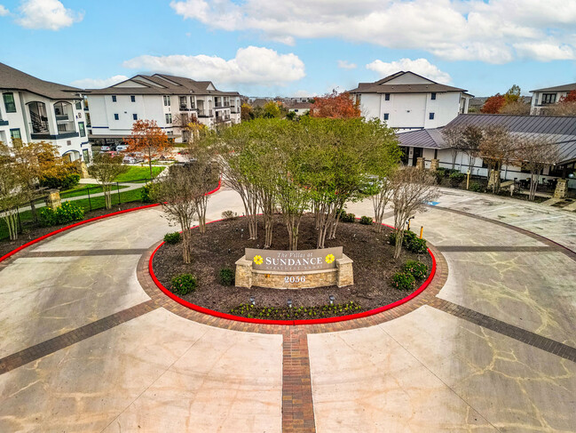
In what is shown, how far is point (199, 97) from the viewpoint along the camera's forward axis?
6658 cm

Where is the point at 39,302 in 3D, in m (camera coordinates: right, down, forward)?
(-8.55, 2.96, 12.82)

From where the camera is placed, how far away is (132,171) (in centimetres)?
3952

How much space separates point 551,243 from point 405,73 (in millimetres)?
43729

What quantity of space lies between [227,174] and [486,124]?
29.4 meters

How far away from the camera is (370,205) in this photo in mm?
26617

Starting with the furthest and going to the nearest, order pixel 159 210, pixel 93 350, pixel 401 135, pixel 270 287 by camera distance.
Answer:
pixel 401 135, pixel 159 210, pixel 270 287, pixel 93 350

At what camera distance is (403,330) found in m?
11.3

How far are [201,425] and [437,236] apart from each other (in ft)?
51.3

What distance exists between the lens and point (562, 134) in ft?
102

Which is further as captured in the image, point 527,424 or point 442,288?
point 442,288

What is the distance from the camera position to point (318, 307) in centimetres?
1229

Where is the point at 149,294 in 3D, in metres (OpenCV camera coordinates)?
(-4.95, 2.79, 13.33)

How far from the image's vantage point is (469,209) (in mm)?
25062

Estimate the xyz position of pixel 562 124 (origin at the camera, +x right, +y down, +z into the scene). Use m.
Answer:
(23.56, -7.85, 31.95)

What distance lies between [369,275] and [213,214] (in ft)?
41.2

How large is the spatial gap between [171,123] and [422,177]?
51.2m

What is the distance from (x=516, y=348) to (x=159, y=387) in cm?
969

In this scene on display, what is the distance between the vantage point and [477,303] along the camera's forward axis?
42.0 ft

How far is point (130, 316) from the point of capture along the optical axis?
1192cm

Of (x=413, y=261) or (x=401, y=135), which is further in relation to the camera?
(x=401, y=135)

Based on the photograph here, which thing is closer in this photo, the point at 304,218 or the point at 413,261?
the point at 413,261

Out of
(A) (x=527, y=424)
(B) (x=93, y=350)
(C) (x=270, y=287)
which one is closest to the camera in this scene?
(A) (x=527, y=424)
